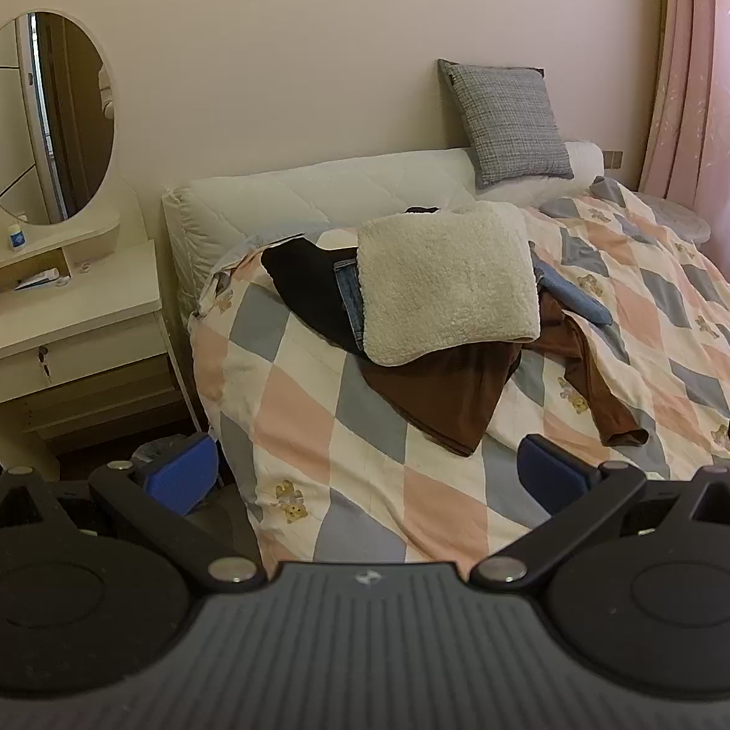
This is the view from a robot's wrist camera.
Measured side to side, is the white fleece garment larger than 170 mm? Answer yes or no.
yes

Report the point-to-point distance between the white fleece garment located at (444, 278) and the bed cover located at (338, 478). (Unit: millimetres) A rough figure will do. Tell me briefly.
It's about 345 mm.

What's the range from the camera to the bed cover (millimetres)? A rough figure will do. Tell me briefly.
Somewhere near 651 mm.

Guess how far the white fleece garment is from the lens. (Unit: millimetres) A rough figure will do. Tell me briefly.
Looks like 712 mm.

